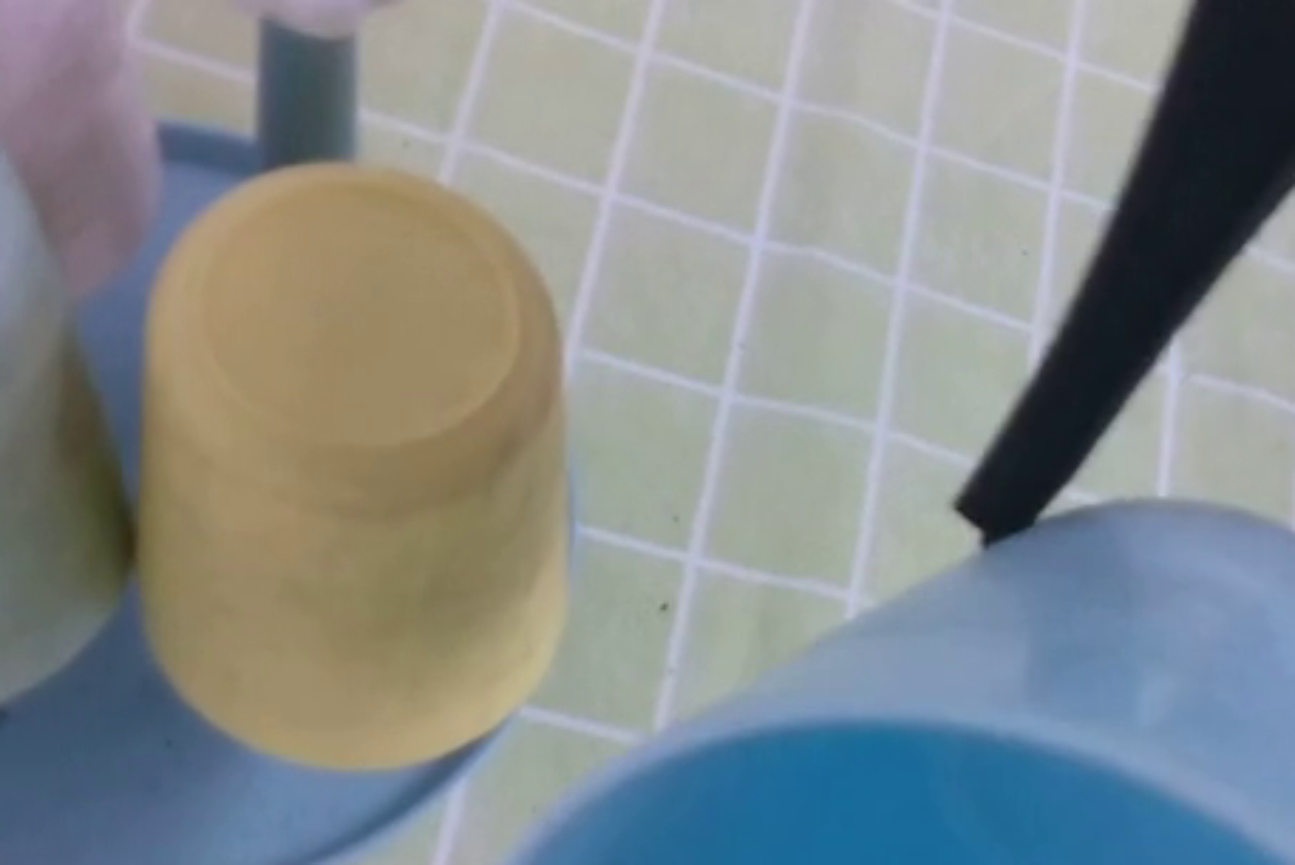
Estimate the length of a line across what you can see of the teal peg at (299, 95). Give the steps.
Actual size ≈ 1.7 cm
Edge pixels: (259, 95), (355, 95)
Apparent size = 355 − 259 = 96 px
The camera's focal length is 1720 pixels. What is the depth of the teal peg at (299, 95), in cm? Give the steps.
Depth = focal length × actual size ÷ apparent size = 1720 × 1.7 ÷ 96 = 30.5 cm
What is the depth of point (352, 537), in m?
0.262
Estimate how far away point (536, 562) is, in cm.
29.6
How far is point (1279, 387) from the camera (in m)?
0.502
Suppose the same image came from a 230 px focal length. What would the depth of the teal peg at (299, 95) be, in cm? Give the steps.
Depth = focal length × actual size ÷ apparent size = 230 × 1.7 ÷ 96 = 4.1 cm
